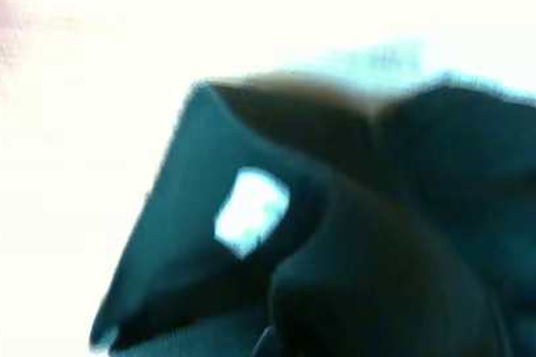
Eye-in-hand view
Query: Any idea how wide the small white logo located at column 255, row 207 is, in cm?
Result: roughly 2.7 cm
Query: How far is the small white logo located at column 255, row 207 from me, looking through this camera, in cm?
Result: roughly 19.1 cm
